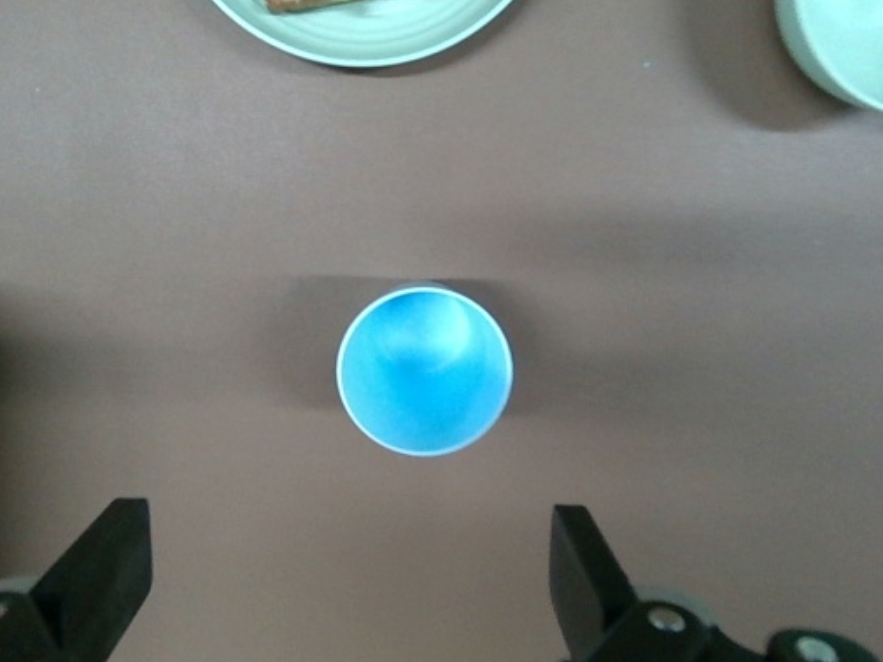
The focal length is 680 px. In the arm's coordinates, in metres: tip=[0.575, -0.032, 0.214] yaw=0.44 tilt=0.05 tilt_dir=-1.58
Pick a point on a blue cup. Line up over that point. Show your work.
Blue cup: at (426, 363)
Going straight down, the gripper lands at: (383, 347)
Error right in the picture ≈ 0.023 m
Error up in the picture ≈ -0.011 m
Picture right, in the arm's axes = (cos(yaw), sin(yaw)) = (cos(0.44), sin(0.44)) = (0.905, 0.426)
Picture up, in the arm's axes = (-sin(yaw), cos(yaw)) = (-0.426, 0.905)
Move = error right × picture right + error up × picture up = 0.023 × (0.905, 0.426) + (-0.011) × (-0.426, 0.905) = (0.026, 0.000) m
Target = tip + move = (0.575, -0.032) + (0.026, 0.000) = (0.601, -0.032) m
Distance to move = √(0.026² + 0.000²) = 0.026 m
Lined up before the move (within 0.02 m)? 0.026 ≥ 0.02, so no
